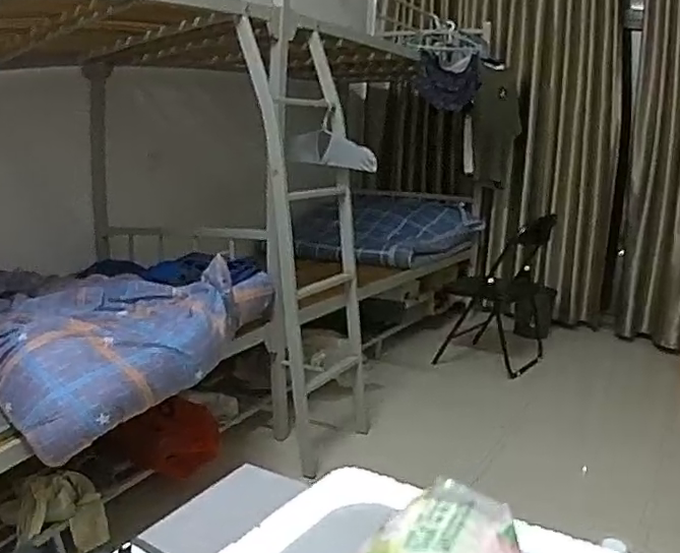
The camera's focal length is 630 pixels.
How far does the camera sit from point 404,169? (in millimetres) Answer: The depth is 4105 mm.
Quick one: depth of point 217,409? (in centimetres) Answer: It's roughly 219.6 cm from the lens.
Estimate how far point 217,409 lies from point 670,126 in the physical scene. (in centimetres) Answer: 285.7 cm or so.
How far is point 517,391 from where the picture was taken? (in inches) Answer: About 104.9 in.
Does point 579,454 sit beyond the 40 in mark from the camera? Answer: Yes
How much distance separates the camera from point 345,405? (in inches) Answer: It's roughly 99.6 in from the lens.
